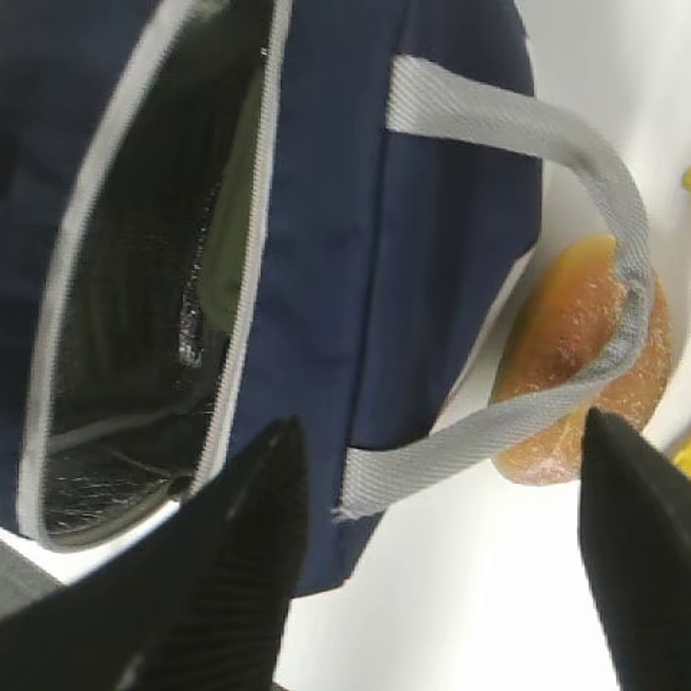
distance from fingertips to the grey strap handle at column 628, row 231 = 0.16 meters.
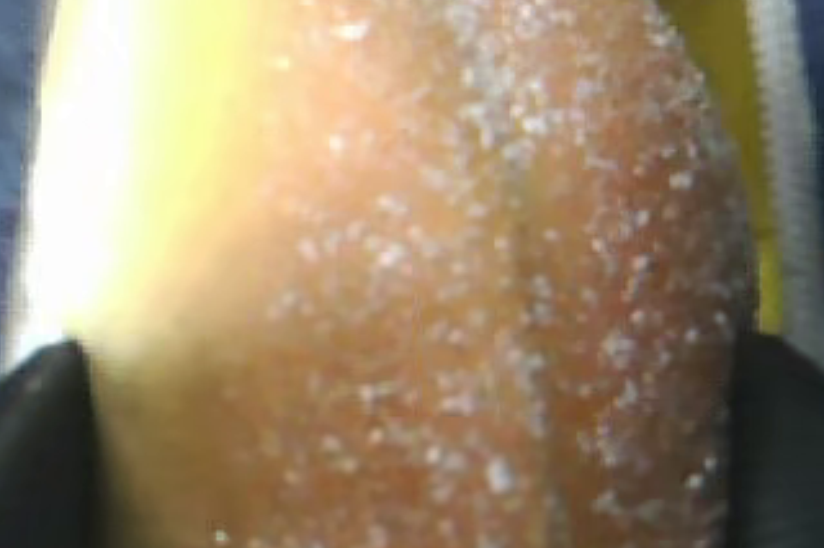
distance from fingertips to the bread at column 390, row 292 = 0.03 meters.
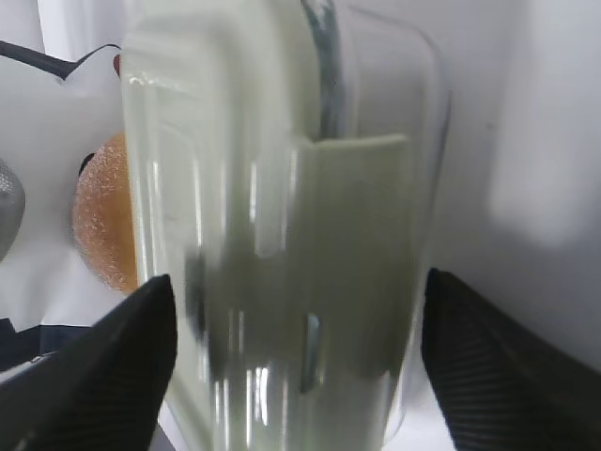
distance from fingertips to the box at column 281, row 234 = 0.04 meters.
